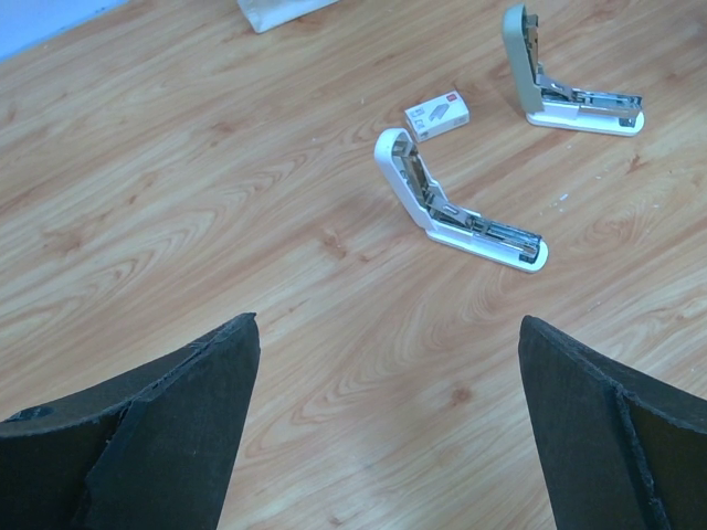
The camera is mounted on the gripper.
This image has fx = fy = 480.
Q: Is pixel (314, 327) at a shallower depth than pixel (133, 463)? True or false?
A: False.
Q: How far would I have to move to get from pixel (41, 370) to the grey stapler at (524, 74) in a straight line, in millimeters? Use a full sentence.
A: The 3D distance between pixel (41, 370) and the grey stapler at (524, 74) comes to 487 millimetres.
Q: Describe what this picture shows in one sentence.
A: Two opened staplers and a small white box lie on a light wood-grain surface, with two dark gripper fingers reaching in from the bottom corners.
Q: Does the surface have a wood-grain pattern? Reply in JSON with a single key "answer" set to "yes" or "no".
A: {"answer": "yes"}
